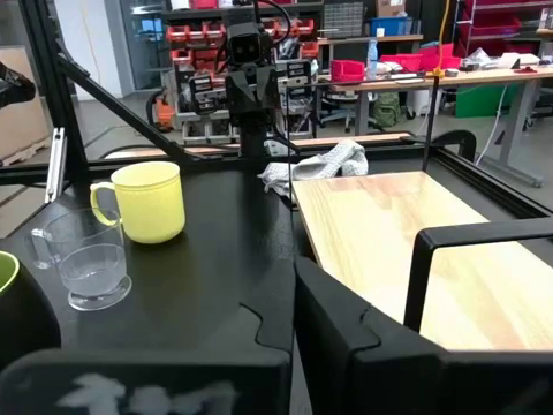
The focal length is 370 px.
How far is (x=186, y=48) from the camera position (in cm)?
201.8

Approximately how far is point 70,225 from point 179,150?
0.360 metres

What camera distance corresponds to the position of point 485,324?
272 millimetres

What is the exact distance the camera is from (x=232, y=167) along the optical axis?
71.9cm

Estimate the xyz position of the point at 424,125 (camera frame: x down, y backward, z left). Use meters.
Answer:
(-0.762, -3.521, -1.364)

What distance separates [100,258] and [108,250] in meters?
0.011

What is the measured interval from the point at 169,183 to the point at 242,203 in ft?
0.503

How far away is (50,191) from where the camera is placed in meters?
0.618

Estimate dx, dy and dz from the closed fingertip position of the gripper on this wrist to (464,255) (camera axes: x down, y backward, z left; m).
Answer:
(0.026, -0.248, -0.172)

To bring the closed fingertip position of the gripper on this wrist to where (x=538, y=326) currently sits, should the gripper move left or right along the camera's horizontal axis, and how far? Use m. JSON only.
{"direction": "right", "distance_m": 0.179}

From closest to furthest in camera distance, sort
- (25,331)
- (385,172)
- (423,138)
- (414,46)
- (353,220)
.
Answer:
(25,331) → (353,220) → (385,172) → (423,138) → (414,46)

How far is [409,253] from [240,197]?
0.306 meters

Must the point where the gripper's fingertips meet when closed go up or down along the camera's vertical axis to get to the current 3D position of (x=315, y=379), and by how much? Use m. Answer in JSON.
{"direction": "down", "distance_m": 0.018}

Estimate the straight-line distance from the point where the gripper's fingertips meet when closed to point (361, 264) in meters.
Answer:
0.252

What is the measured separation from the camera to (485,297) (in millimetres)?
300

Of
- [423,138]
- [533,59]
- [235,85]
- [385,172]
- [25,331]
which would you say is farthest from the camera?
[533,59]

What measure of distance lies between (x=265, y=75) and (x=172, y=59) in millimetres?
1722

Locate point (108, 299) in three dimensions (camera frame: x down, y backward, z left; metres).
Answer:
(0.094, -0.370, 0.172)

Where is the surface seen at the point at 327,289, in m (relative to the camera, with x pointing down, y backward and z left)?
(0.018, -0.080, -0.011)

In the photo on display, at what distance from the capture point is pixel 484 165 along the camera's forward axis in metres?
2.652

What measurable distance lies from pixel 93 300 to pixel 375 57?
85.68 inches

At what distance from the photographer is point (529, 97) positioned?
2.433 m

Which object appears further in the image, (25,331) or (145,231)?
(145,231)

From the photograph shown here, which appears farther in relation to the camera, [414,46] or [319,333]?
[414,46]

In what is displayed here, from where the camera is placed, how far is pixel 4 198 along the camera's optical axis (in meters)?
2.479

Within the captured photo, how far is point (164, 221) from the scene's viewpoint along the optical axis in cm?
45.8

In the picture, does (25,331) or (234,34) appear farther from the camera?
(234,34)
